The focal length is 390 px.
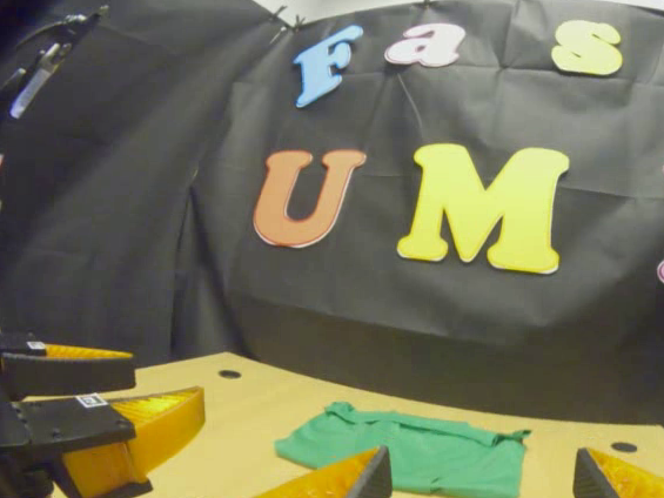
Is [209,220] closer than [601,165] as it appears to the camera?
No

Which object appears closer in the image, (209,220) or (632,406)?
(632,406)

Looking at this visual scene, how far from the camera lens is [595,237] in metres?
0.428

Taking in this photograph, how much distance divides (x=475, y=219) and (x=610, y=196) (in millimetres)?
209

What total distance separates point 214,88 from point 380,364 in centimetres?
73.8

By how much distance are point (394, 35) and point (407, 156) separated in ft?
1.053

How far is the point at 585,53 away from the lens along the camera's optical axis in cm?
45.9

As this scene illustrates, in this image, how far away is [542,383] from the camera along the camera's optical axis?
1.524ft

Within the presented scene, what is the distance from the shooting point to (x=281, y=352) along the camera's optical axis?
70.6 cm

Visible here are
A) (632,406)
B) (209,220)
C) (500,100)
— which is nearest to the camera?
(632,406)

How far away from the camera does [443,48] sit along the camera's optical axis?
60.9 centimetres

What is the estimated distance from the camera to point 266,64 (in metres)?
0.719

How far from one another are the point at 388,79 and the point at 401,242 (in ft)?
1.222

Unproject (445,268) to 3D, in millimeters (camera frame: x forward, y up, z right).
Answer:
(546, -33, 171)

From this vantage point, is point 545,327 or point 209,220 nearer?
point 545,327

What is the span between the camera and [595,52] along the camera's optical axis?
44.9 centimetres

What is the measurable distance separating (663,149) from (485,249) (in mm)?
342

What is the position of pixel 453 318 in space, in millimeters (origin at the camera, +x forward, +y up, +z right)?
(533, -119, 179)

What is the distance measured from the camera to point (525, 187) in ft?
1.609

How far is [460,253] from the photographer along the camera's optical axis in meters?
0.540

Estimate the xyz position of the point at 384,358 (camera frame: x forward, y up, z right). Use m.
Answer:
(0.593, -0.203, 0.080)

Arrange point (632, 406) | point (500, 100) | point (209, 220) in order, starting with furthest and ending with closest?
1. point (209, 220)
2. point (500, 100)
3. point (632, 406)

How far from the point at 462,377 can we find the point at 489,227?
0.270 m
